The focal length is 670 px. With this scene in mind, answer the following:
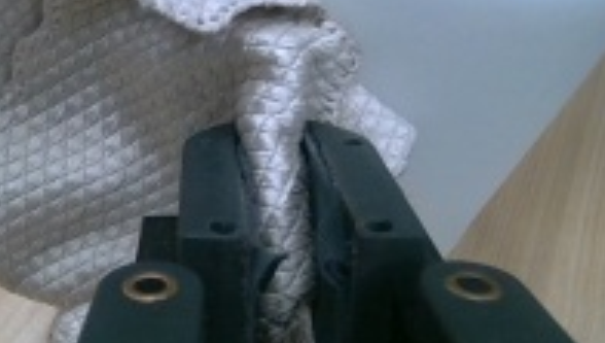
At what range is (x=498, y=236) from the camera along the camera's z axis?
0.22 m

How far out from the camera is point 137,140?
0.321 feet

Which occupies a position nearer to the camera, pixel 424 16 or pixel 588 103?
pixel 424 16

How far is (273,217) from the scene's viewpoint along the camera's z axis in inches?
3.46

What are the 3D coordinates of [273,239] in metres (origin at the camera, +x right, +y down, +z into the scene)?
(-0.004, 0.009, 0.087)

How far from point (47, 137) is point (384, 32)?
2.08 inches

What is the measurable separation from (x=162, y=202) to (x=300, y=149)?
0.02 meters

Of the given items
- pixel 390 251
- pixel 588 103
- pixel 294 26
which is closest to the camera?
pixel 390 251

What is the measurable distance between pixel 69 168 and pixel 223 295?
0.131 ft

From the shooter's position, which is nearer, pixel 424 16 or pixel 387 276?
pixel 387 276

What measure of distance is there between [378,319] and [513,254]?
0.15 m

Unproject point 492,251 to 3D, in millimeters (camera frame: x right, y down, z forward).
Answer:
(56, 24, 215)

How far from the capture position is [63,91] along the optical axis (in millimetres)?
98

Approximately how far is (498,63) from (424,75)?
12mm

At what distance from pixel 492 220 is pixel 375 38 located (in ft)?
0.43

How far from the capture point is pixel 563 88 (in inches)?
4.79

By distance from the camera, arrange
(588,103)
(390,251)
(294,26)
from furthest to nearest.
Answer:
(588,103) > (294,26) > (390,251)

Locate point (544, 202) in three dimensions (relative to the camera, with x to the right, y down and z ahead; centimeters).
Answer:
(7.7, 1.0, 23.0)

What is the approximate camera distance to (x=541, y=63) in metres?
0.11

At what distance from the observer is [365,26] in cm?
10.4

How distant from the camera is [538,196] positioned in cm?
23.1

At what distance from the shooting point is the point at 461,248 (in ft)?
0.70
